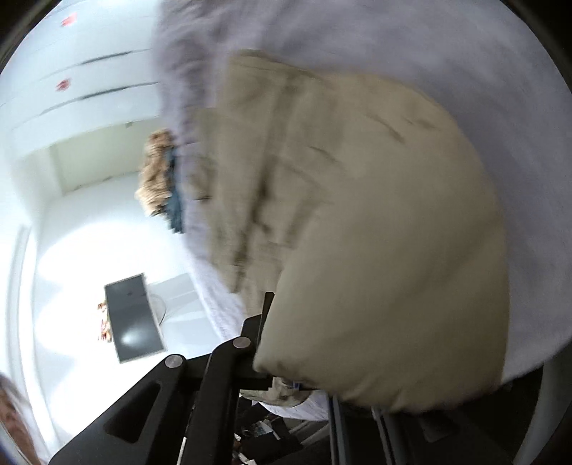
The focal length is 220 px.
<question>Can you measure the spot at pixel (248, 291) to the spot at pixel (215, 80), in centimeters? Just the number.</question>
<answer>55.2</answer>
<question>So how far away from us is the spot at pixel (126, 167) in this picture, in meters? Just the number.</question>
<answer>2.163</answer>
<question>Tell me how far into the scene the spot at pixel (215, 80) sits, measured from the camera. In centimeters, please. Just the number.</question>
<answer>45.6</answer>
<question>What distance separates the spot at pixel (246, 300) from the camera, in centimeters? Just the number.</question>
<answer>47.0</answer>
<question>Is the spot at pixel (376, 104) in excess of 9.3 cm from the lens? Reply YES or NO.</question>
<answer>YES</answer>
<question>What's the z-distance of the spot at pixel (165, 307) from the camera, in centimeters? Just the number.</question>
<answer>159.3</answer>
